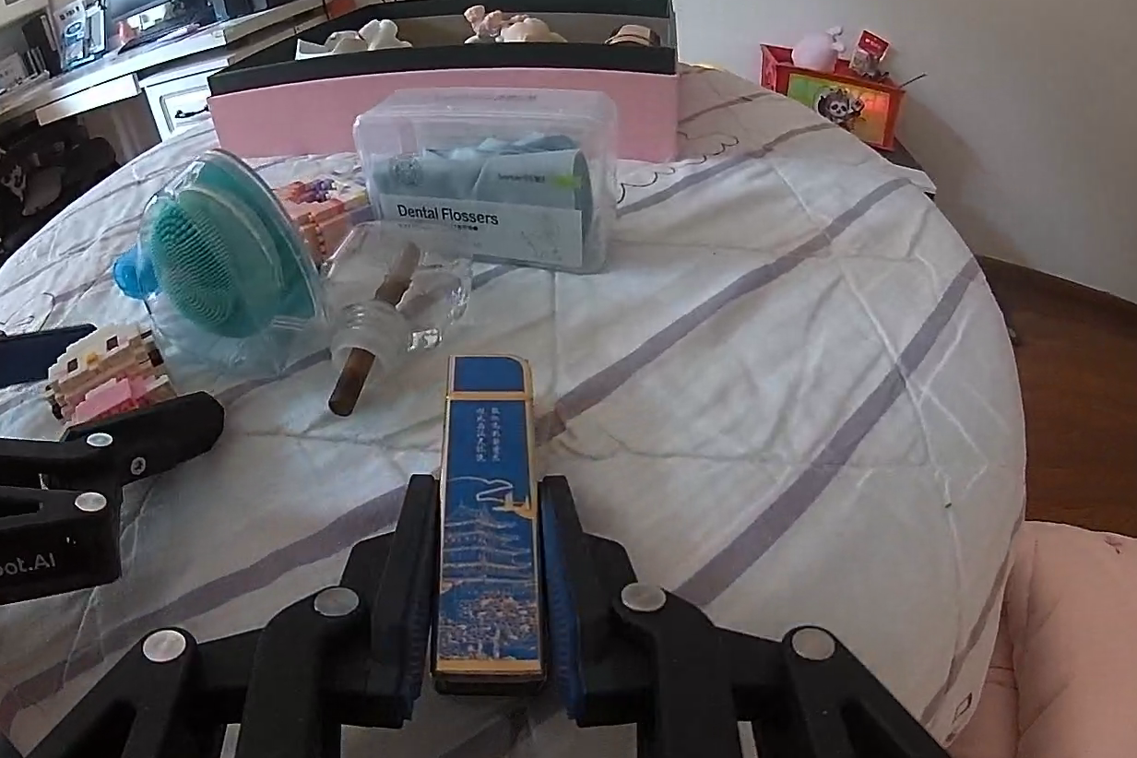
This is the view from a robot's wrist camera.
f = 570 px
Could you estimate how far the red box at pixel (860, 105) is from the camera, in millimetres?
approx. 988 millimetres
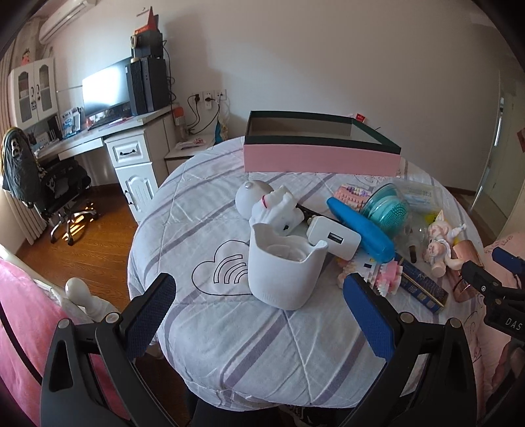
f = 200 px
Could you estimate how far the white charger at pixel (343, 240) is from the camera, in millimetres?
approx. 146 millimetres
